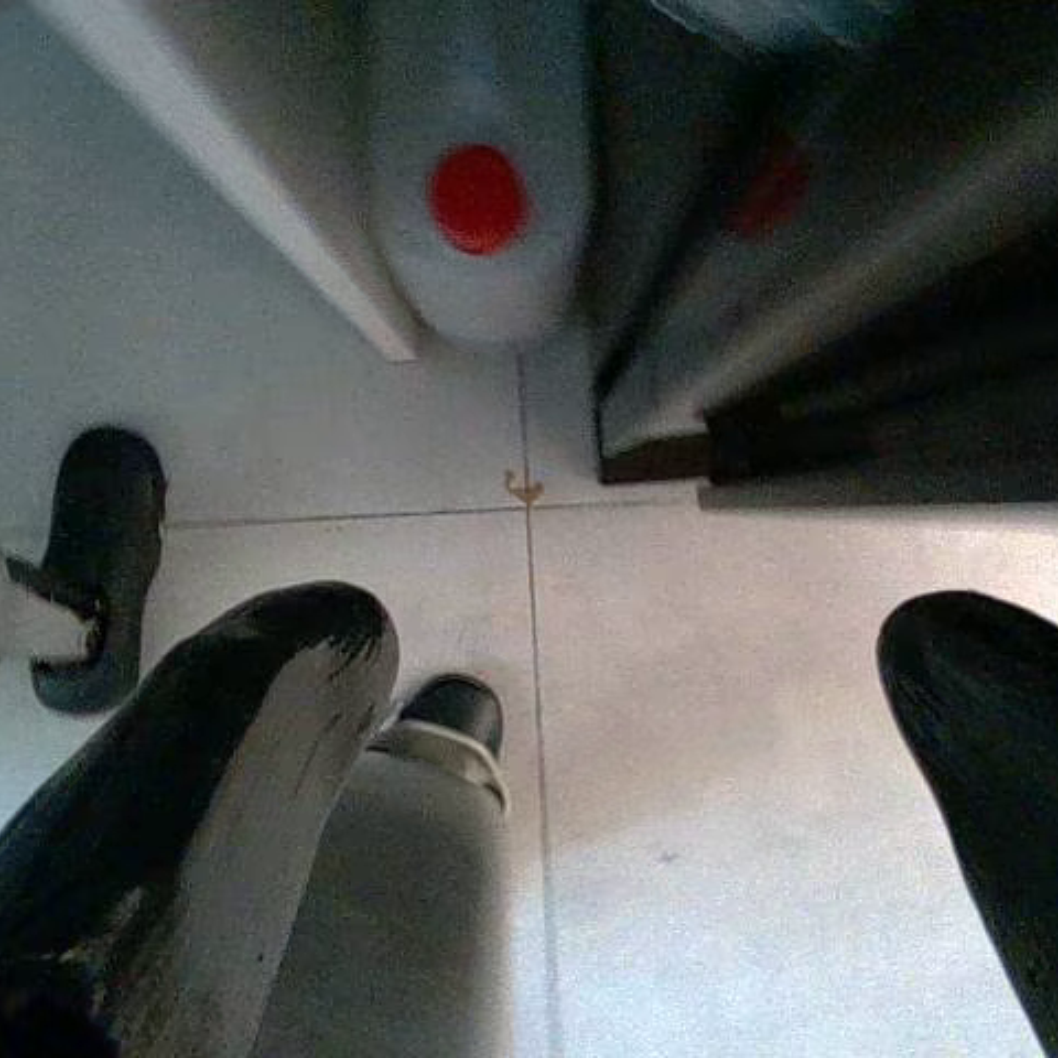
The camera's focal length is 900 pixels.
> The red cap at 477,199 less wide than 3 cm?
No
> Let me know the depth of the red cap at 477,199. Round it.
40 cm
